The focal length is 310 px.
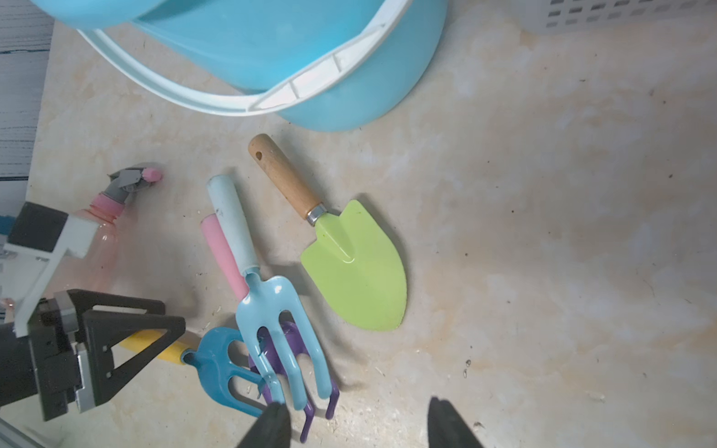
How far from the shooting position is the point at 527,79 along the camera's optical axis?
0.211 meters

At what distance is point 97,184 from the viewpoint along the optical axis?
0.425 metres

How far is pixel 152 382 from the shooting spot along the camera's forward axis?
33.4 centimetres

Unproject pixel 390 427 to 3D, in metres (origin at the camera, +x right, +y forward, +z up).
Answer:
(0.024, 0.221, -0.139)

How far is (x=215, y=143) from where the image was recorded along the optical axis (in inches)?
13.19

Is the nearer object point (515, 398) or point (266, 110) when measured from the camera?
point (266, 110)

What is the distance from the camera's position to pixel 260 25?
0.135 metres

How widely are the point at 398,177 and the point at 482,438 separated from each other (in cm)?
17.7

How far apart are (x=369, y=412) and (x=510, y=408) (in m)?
0.099

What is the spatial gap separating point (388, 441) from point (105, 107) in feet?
1.759

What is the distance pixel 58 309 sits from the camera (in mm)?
230

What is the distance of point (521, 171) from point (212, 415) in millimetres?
335

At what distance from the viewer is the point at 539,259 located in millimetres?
195

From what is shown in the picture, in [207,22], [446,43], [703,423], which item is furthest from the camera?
[446,43]

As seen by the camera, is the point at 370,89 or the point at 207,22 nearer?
the point at 207,22

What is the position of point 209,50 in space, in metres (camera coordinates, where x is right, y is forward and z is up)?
(-0.071, 0.147, 0.076)

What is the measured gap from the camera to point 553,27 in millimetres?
194

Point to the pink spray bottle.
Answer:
(106, 228)
